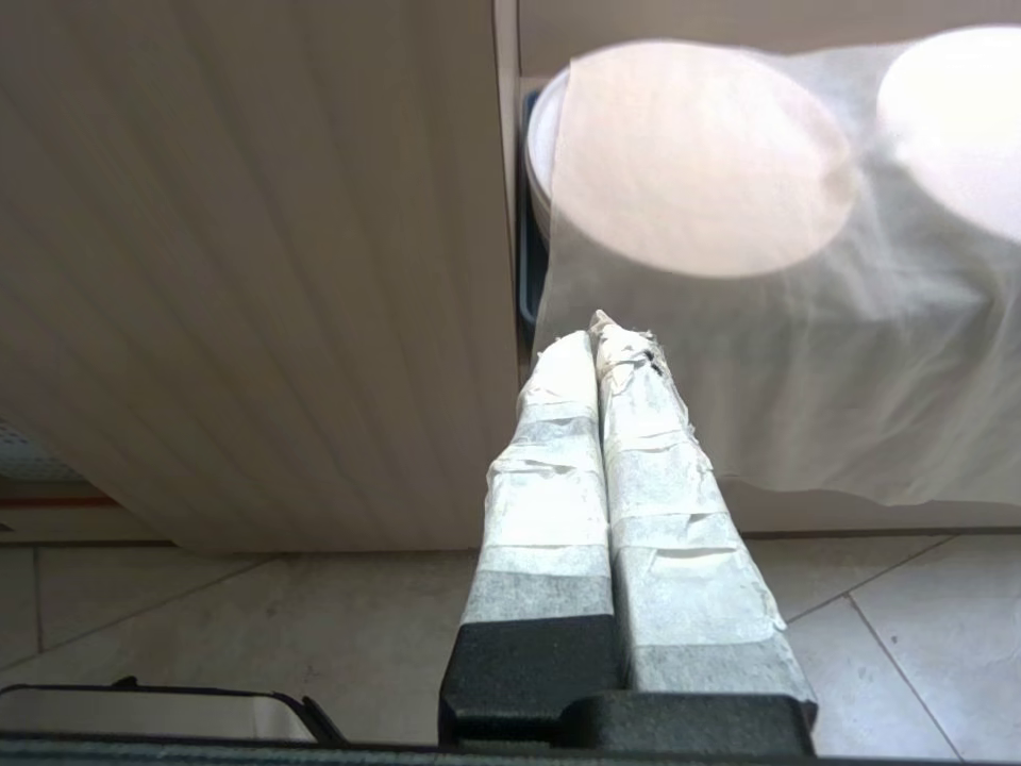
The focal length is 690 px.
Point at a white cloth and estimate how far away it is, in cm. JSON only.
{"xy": [919, 351], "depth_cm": 48.1}
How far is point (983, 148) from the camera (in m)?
0.493
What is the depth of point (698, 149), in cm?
49.7
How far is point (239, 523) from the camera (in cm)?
72.8
